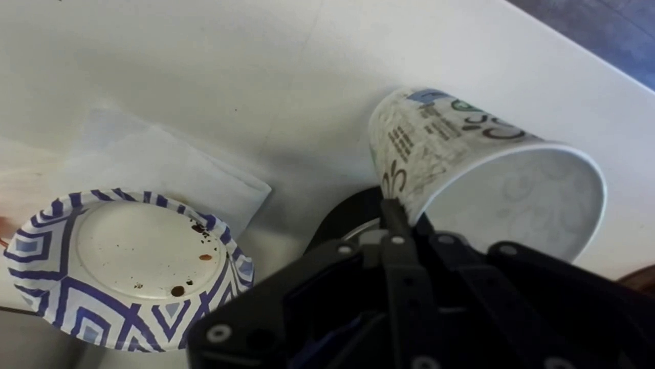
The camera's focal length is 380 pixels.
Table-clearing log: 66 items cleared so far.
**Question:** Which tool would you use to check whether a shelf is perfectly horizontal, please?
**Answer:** A spirit level

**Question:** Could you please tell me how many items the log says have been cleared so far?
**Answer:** The log says 66 items have been cleared so far.

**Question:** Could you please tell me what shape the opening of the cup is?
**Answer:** The opening of the cup is round.

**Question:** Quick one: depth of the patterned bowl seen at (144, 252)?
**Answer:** 11.2 inches

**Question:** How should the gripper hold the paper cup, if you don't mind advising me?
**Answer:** Please grip it gently, as squeezing too hard could crush its thin wall.

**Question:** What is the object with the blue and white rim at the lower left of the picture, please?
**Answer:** It is a patterned disposable plate or shallow bowl with some crumbs or stains on it.

